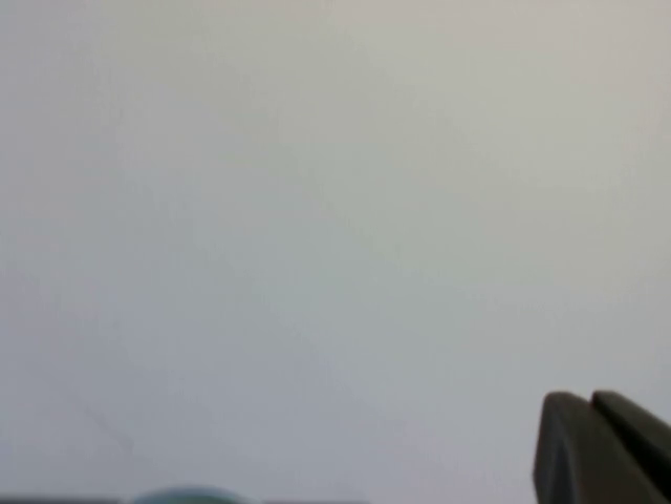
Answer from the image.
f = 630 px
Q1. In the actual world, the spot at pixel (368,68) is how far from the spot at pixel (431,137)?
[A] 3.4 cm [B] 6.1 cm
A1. [B] 6.1 cm

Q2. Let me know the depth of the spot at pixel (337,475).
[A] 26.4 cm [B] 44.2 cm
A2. [B] 44.2 cm

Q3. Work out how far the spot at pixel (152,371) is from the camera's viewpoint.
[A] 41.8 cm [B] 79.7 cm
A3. [A] 41.8 cm

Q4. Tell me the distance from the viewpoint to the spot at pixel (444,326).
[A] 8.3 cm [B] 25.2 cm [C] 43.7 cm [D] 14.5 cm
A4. [C] 43.7 cm

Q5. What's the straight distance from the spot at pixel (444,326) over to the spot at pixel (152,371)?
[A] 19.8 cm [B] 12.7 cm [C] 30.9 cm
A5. [A] 19.8 cm

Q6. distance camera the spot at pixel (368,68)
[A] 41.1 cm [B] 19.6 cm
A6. [A] 41.1 cm

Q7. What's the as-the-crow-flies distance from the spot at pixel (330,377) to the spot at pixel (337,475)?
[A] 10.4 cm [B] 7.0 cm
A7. [B] 7.0 cm

